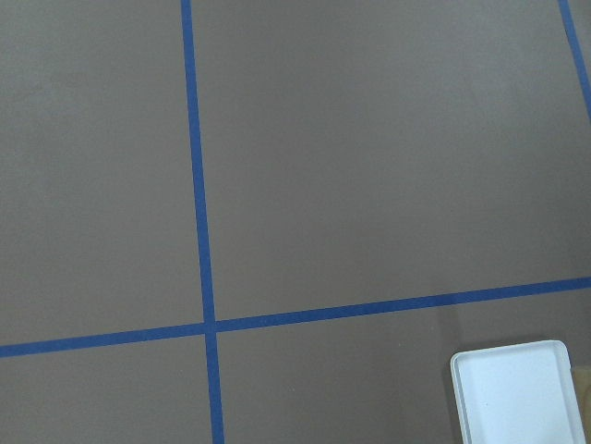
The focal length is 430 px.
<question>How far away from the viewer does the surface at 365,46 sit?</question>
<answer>442 mm</answer>
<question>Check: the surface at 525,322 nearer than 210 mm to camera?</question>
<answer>No</answer>
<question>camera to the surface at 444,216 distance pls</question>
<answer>411 mm</answer>
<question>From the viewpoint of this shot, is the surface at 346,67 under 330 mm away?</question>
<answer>No</answer>
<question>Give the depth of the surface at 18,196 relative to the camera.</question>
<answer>404 mm</answer>
